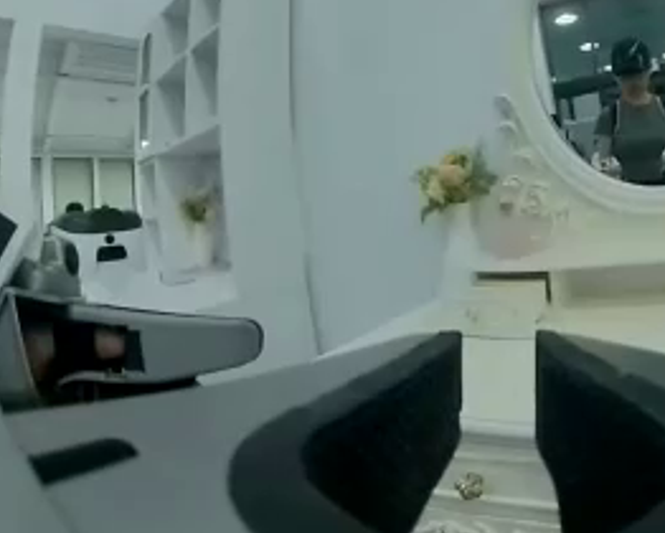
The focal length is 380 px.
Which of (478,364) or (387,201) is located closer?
(478,364)

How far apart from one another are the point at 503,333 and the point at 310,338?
0.896 metres

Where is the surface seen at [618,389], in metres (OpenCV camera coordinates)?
(0.056, 0.030, 0.068)

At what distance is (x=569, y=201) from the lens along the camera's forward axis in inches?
23.88

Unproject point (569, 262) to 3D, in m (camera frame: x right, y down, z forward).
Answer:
(0.368, 0.012, 0.540)

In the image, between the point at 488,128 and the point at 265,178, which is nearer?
the point at 488,128

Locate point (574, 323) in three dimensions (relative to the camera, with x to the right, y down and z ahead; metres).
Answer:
(0.350, 0.107, 0.514)

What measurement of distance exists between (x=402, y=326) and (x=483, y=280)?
169mm

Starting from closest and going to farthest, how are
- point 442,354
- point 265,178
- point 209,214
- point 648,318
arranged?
point 442,354 → point 648,318 → point 265,178 → point 209,214

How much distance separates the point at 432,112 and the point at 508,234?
0.373 meters

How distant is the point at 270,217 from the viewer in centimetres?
126.1

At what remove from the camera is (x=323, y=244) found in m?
1.263

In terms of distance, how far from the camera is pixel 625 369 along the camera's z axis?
0.074m

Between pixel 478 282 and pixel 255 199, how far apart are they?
77.4cm

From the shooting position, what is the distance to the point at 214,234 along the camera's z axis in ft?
5.522

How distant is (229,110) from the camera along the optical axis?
45.40 inches

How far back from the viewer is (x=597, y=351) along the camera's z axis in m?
0.085

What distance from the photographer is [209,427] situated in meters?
0.078

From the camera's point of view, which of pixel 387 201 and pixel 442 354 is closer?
pixel 442 354

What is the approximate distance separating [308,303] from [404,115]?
711 millimetres

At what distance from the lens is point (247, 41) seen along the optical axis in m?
1.152

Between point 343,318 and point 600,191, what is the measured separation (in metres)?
0.875

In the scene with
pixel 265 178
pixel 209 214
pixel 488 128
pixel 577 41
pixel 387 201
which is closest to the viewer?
pixel 577 41
